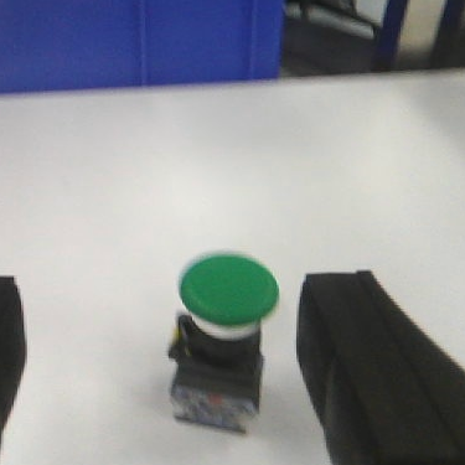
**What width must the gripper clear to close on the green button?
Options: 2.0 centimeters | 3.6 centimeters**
3.6 centimeters

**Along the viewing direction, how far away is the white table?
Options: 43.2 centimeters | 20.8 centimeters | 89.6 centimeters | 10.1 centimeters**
43.2 centimeters

